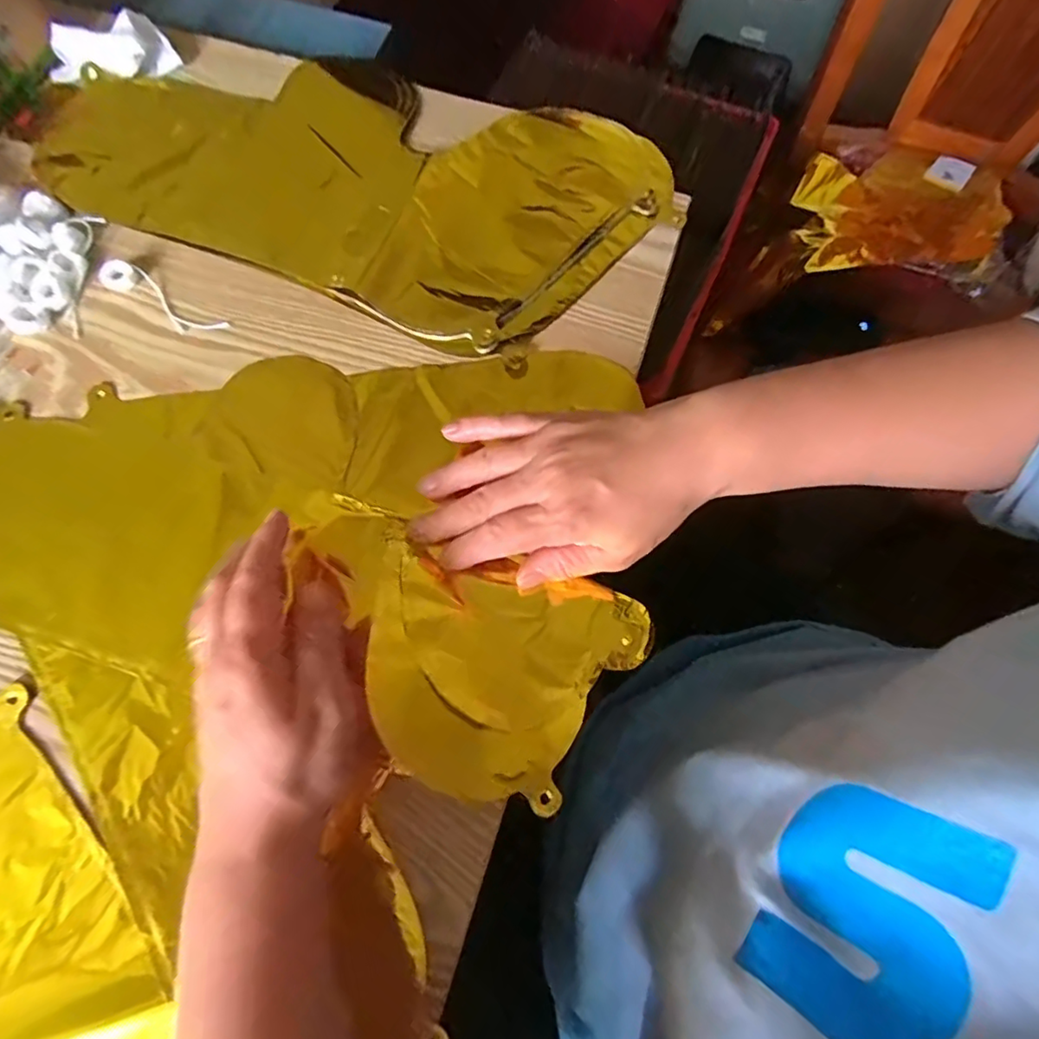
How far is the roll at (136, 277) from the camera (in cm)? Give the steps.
Opposite edges: (103, 261), (221, 331)
Actual size ≈ 8.9 cm
Size in pixels = sqrt((221 - 103)^2 + (331 - 261)^2) = 137 px
Focal length ≈ 590 px
Depth = focal length * actual size / size in pixels = 590 * 8.9 / 137 = 38.3 cm
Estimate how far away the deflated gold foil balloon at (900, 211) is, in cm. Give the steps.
Opposite edges: (790, 204), (1002, 197)
Actual size ≈ 25.6 cm
Size in pixels = sqrt((1002 - 790)^2 + (204 - 197)^2) = 212 px
Depth = focal length * actual size / size in pixels = 590 * 25.6 / 212 = 71.2 cm
